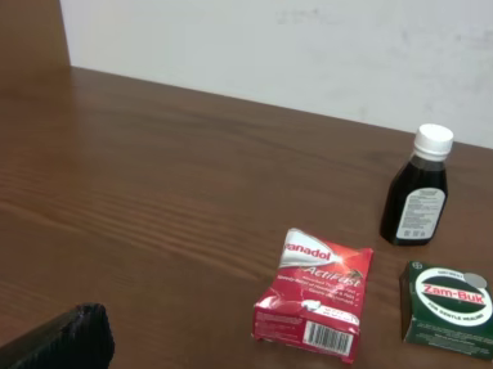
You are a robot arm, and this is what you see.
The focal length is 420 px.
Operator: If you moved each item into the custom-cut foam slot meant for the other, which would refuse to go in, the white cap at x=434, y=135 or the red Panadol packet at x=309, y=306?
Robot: the red Panadol packet
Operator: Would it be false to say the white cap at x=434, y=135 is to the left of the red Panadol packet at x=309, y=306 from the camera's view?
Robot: yes
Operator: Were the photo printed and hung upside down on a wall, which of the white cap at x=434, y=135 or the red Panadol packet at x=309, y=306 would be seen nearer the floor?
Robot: the white cap
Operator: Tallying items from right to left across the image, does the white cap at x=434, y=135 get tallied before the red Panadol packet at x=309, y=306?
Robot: yes
